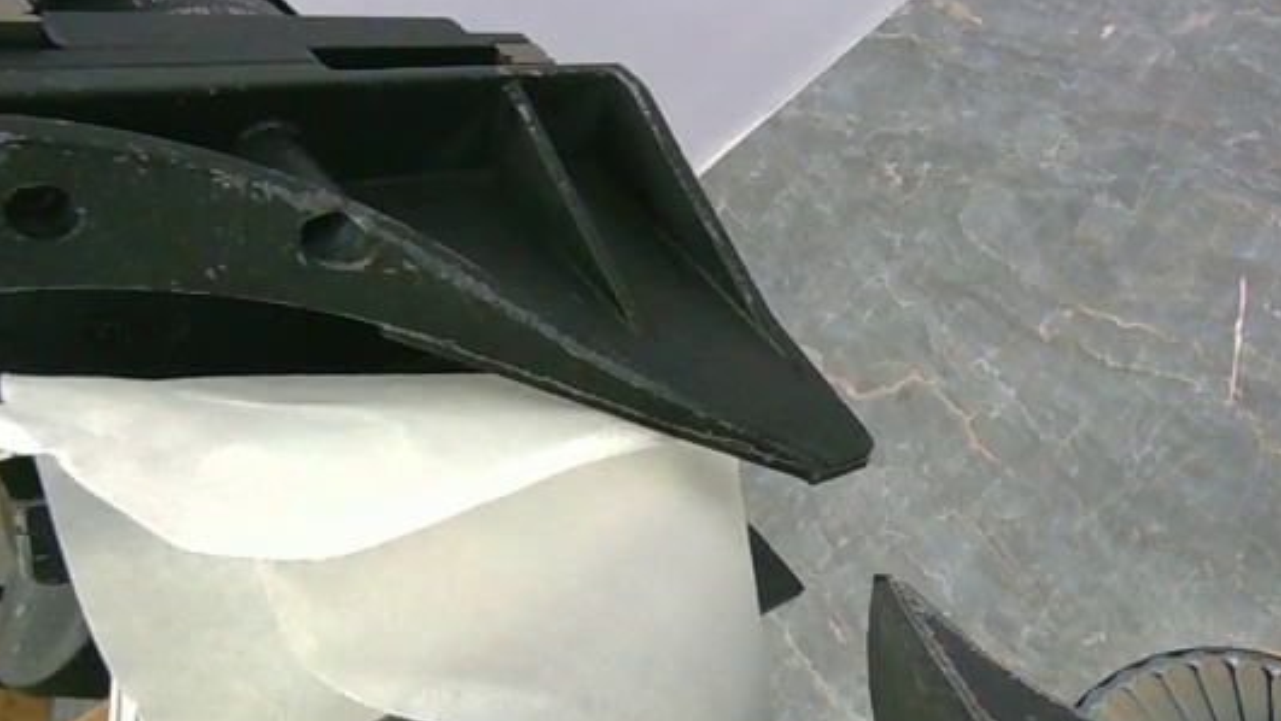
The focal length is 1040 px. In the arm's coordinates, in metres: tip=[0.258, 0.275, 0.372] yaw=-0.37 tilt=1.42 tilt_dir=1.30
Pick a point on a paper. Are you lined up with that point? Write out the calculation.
Paper: pixel (534, 620)
Where the gripper would land if lowered vertically: (731, 602)
Gap right in the picture ≈ -0.010 m
Gap up in the picture ≈ -0.010 m
Picture right, in the arm's axes = (cos(yaw), sin(yaw)) = (cos(-0.37), sin(-0.37)) = (0.932, -0.362)
Picture up, in the arm's axes = (-sin(yaw), cos(yaw)) = (0.362, 0.932)
Move = gap right · picture right + gap up · picture up = -0.010 · (0.932, -0.362) + (-0.010) · (0.362, 0.932) = (-0.013, -0.006) m
Target = tip + move = (0.258, 0.275) + (-0.013, -0.006) = (0.245, 0.269) m
Length of the move = √((-0.013)² + (-0.006)²) = 0.014 m
Lined up (within 0.02 m)? 0.014 < 0.02, so yes
